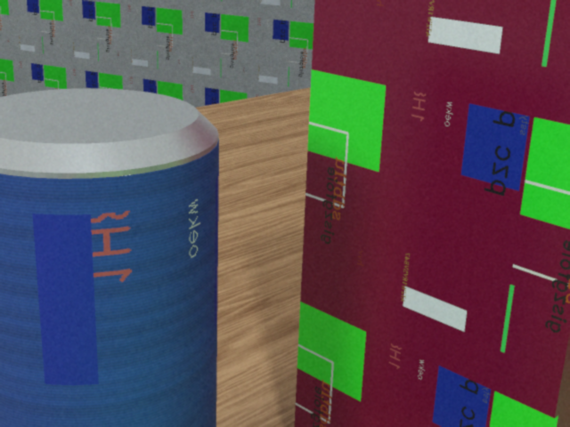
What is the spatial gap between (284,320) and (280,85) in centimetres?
241.0

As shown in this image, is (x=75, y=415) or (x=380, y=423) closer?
(x=75, y=415)

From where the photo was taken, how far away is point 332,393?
0.827 feet

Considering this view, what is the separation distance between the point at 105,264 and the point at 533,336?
0.10m

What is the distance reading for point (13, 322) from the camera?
0.15 metres

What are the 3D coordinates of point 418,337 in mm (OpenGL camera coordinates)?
(35, -33, -223)

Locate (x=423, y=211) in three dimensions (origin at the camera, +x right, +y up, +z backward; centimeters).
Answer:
(3.5, 0.1, -21.3)

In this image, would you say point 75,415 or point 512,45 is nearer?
point 75,415

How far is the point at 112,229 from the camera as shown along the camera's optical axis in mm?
148

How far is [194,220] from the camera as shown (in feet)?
0.52

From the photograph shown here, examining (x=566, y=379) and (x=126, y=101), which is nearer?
(x=126, y=101)

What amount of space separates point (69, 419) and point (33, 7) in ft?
10.29

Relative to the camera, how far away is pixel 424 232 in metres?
0.21

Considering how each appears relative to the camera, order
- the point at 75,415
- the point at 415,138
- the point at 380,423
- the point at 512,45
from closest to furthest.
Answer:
the point at 75,415 → the point at 512,45 → the point at 415,138 → the point at 380,423

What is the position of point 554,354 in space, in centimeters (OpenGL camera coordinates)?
(6.3, -3.3, -19.5)

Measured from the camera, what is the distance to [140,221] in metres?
0.15

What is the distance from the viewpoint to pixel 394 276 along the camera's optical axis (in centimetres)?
22.4

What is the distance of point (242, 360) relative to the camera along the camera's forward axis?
33.9 centimetres

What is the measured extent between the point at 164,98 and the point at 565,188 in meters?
0.09

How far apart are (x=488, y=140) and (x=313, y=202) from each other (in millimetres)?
61

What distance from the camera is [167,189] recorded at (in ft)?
0.50

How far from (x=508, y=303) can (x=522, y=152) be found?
37mm

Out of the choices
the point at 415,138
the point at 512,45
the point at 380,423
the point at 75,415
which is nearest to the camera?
the point at 75,415
